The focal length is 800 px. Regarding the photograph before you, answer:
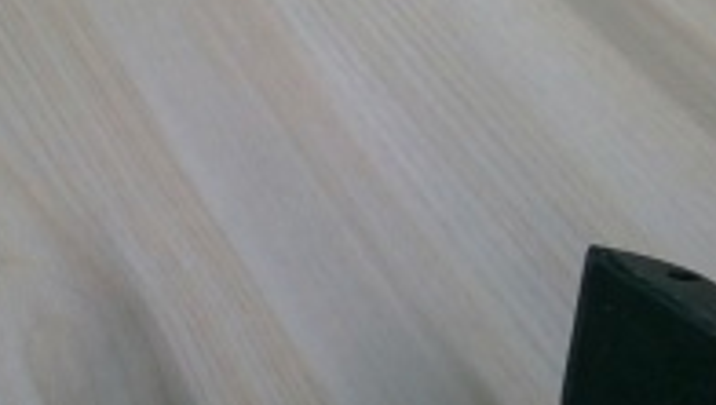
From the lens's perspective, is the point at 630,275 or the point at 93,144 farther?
the point at 93,144

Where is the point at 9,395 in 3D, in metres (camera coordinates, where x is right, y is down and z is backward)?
(-0.057, 0.032, -0.121)

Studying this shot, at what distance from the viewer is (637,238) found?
140 millimetres

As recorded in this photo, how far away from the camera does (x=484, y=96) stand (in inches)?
5.99

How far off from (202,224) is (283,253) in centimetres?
1.5

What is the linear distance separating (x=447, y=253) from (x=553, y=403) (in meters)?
0.03

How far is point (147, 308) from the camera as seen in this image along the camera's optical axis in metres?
0.13

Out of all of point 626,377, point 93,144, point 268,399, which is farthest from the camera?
point 93,144

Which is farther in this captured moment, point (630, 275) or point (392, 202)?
point (392, 202)

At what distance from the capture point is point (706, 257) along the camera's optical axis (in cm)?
13.9

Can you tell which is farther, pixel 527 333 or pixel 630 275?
pixel 527 333

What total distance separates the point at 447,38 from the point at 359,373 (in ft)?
0.22

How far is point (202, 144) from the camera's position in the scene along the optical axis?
0.14m

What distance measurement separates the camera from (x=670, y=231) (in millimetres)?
141

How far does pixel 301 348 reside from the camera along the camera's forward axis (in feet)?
0.42

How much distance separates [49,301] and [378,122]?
0.07 m

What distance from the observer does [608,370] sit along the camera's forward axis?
0.310 ft

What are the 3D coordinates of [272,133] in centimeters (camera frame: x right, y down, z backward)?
(-1.6, -1.3, -14.7)

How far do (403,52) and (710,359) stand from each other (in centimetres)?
9.0

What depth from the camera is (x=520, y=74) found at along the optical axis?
15.5 centimetres

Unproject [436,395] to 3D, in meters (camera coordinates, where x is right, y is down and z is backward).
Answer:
(0.011, 0.030, -0.126)

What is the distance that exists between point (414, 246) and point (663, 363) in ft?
0.18

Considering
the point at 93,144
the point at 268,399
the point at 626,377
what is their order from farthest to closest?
the point at 93,144, the point at 268,399, the point at 626,377
